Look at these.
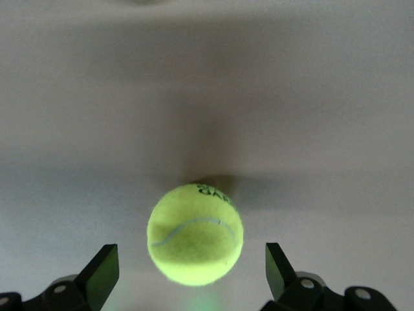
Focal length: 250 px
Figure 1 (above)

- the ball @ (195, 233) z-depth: 0.14 m
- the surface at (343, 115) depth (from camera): 0.15 m
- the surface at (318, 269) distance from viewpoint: 0.23 m
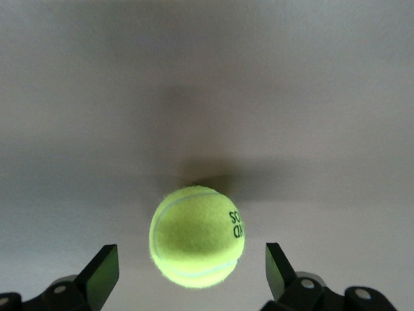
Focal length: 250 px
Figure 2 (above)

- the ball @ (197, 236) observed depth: 0.15 m
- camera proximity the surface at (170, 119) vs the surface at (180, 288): the surface at (170, 119)
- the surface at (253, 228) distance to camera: 0.22 m
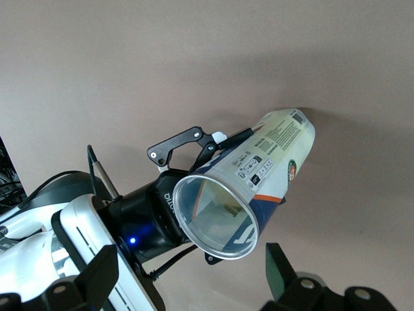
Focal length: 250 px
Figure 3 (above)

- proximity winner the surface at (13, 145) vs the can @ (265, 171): the can @ (265, 171)
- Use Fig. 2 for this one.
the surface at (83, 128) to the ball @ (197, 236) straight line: 0.11 m
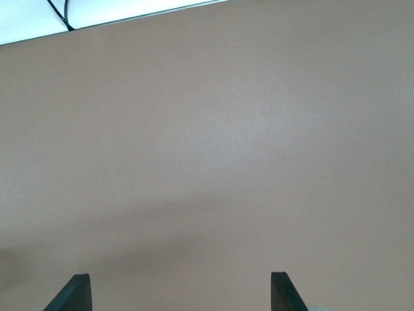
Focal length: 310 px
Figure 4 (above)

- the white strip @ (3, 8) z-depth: 0.62 m
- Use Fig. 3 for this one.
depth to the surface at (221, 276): 0.56 m
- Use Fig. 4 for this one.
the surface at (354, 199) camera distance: 0.64 m
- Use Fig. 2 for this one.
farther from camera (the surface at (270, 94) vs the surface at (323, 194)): the surface at (323, 194)
